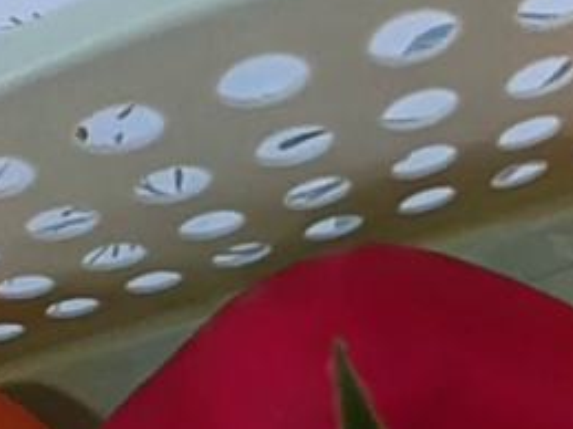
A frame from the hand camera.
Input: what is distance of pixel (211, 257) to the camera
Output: about 113 mm
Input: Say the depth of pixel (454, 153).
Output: about 99 mm
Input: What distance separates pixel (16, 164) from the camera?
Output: about 75 mm
